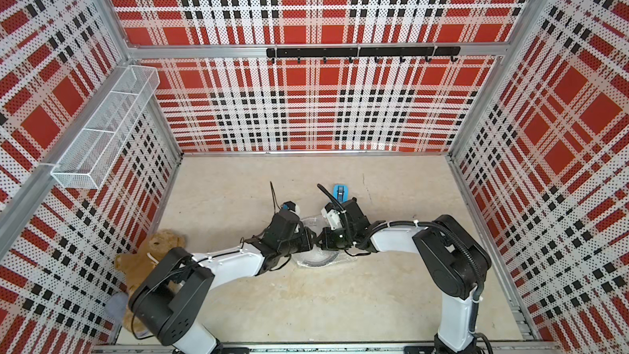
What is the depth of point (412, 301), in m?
0.85
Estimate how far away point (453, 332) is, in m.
0.62
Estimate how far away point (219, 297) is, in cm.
85.8
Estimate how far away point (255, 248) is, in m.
0.66
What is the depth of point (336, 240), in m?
0.86
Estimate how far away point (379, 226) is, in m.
0.72
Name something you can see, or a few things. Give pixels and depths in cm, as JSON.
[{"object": "blue tape dispenser", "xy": [340, 192], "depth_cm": 104.9}]
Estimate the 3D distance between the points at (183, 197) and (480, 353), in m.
1.05
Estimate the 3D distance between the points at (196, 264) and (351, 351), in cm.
52.2
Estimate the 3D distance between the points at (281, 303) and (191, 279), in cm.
45.5
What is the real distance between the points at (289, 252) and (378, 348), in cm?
35.0
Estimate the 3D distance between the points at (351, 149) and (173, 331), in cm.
100.8
